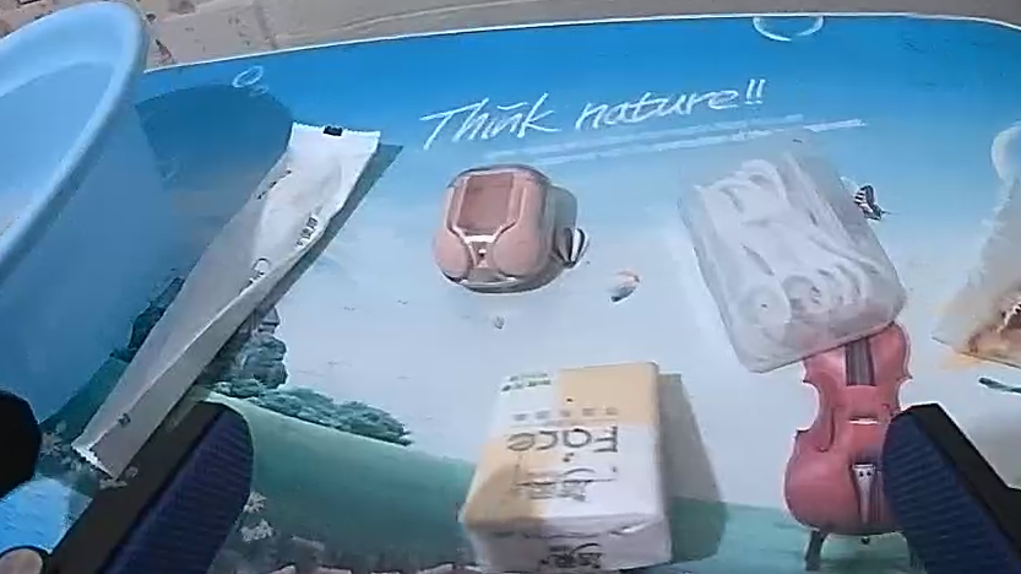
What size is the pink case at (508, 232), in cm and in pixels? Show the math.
True size ≈ 4.6 cm
Edges: (508, 164), (508, 293)
Size in pixels = 293 - 164 = 129 px
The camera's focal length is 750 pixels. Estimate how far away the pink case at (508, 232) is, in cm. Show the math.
Depth = focal length × true size / size in pixels = 750 × 4.6 / 129 = 26.7 cm
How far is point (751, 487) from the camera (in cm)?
19.9
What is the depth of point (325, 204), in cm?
30.8
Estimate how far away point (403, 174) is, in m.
0.327
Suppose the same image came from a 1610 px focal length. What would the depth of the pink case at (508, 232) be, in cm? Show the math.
Depth = focal length × true size / size in pixels = 1610 × 4.6 / 129 = 57.4 cm
